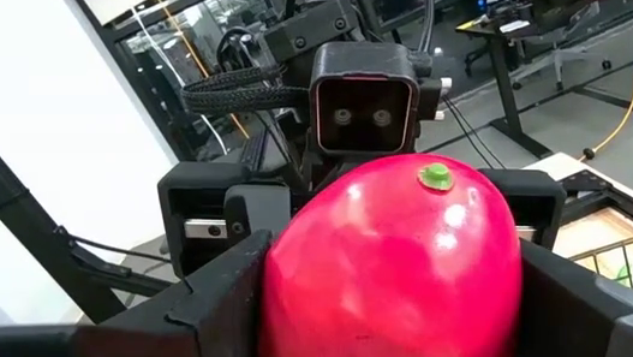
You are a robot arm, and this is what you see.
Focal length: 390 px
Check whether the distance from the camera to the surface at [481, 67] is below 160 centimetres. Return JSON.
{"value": false}
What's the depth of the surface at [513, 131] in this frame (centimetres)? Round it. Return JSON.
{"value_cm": 245}
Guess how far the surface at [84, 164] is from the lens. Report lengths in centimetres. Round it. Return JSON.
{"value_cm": 292}
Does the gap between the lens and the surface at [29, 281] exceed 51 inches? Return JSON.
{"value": true}
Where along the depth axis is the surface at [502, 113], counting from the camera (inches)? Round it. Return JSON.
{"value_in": 112}
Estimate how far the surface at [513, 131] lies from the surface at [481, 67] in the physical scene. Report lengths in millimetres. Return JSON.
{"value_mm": 1174}
